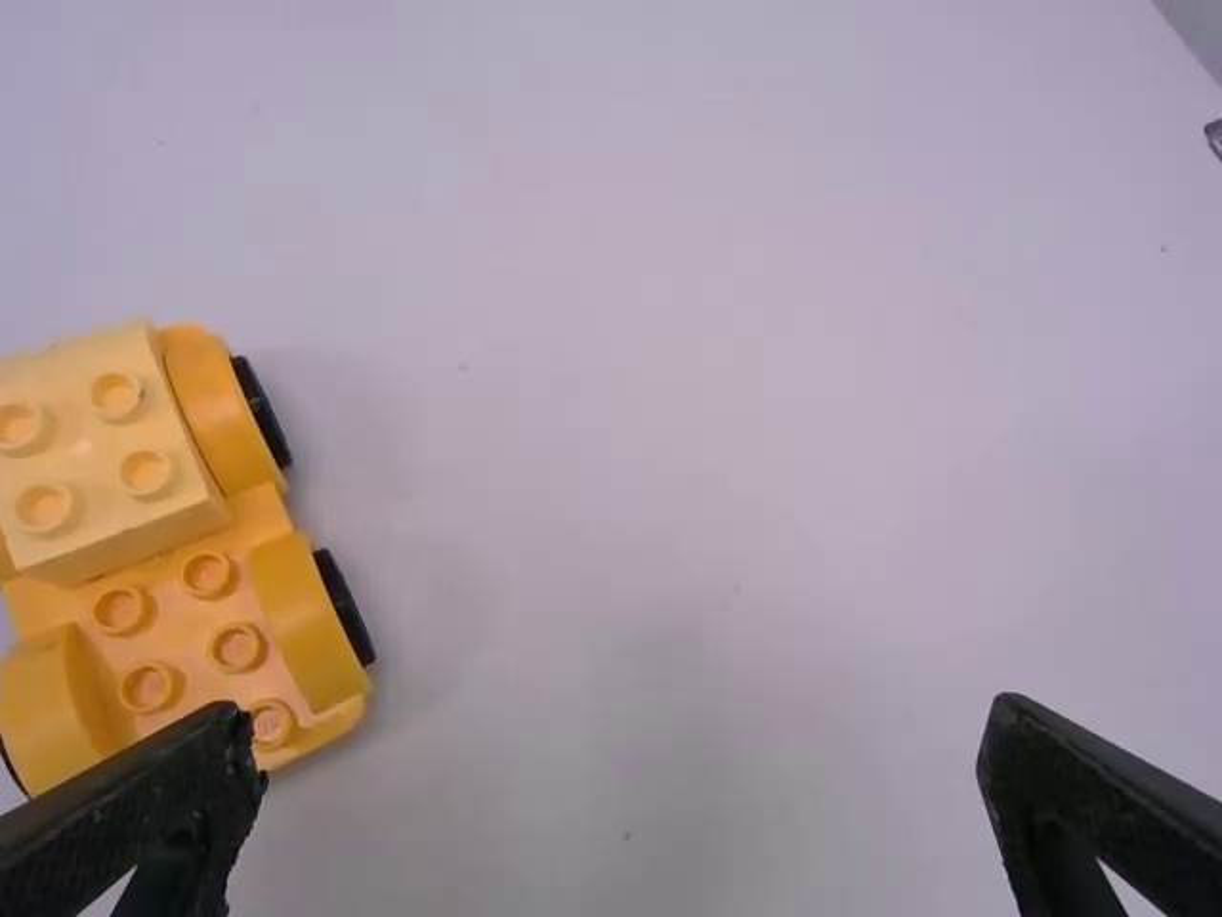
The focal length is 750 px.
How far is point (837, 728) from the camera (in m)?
0.188
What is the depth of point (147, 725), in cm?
13.5
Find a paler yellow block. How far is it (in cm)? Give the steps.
Pixel: (105, 449)
Edge pixels: (55, 345), (128, 565)
Apparent size = √((128 − 55)² + (565 − 345)²) = 232 px
Physical size ≈ 4.3 cm
Distance = focal length × physical size / apparent size = 750 × 4.3 / 232 = 13.9 cm
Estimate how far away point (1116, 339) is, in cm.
25.2
